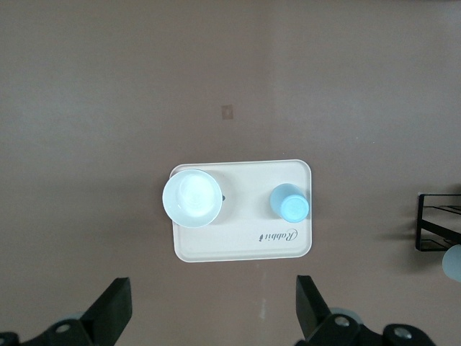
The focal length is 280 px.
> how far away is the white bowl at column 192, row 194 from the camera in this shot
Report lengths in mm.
The white bowl at column 192, row 194 sits about 597 millimetres away.
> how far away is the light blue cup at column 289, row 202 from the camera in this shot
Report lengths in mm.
The light blue cup at column 289, row 202 sits about 520 millimetres away.
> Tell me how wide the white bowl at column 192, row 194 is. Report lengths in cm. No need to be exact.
12 centimetres, roughly.
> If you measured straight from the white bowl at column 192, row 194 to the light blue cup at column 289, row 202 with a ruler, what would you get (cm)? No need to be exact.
The distance is about 21 centimetres.
